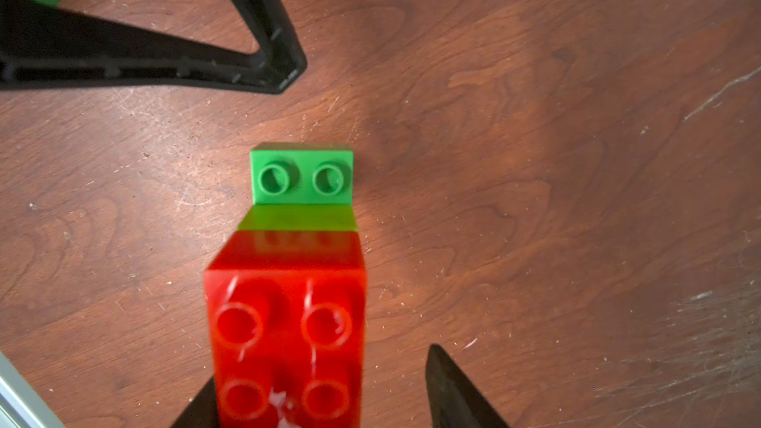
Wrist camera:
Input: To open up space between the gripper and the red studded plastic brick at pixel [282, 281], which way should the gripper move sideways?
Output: right
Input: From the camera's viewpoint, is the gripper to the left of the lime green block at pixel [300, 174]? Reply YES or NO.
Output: NO
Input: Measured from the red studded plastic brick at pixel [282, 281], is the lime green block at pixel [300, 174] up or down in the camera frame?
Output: up
